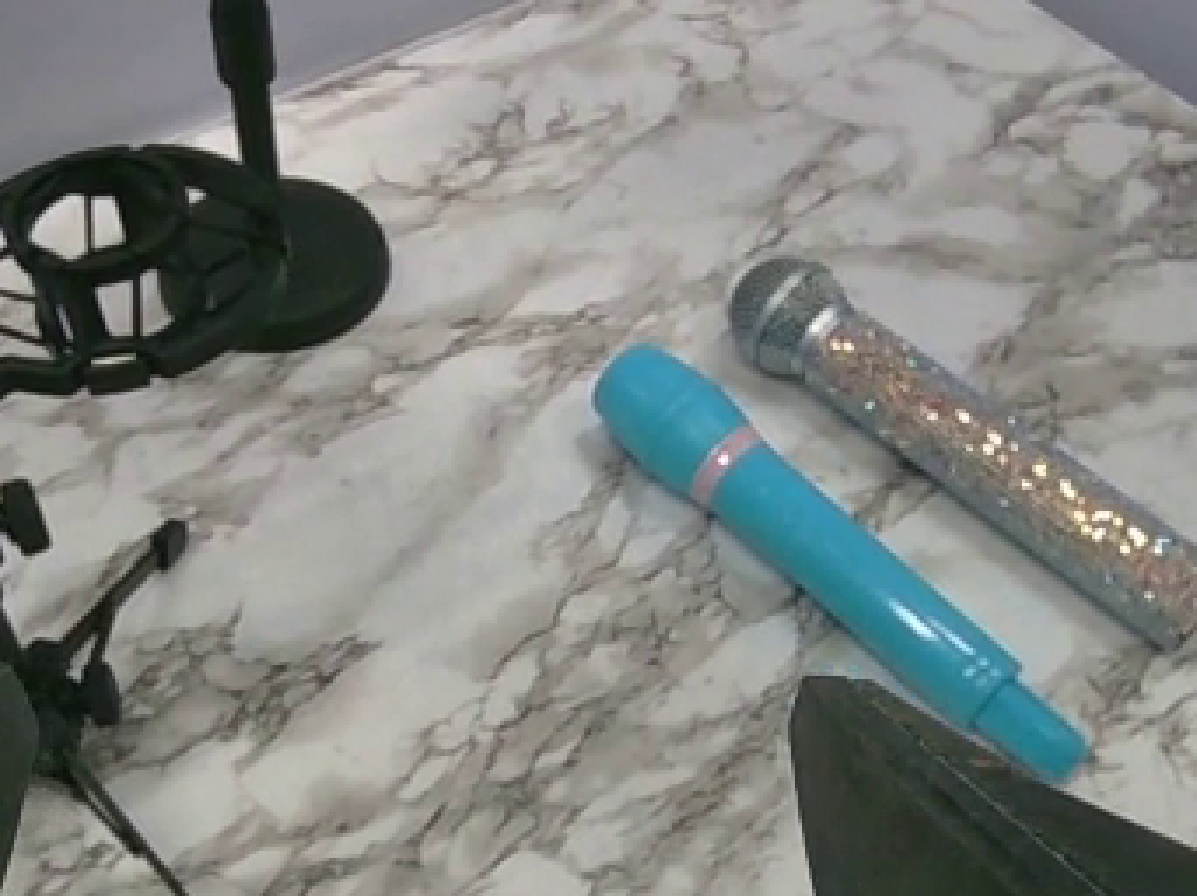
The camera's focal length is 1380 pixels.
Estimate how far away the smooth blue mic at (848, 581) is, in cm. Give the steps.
Actual span ≈ 23.6 cm
Endpoints: (609, 363), (1061, 776)
Span in the image = √((1061 − 609)² + (776 − 363)²) = 612 px
Distance from the camera = focal length × actual span ÷ span in the image = 1380 × 23.6 ÷ 612 = 53.2 cm
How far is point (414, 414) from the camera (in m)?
0.604
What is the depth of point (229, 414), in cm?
60.4
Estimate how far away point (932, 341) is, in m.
0.635
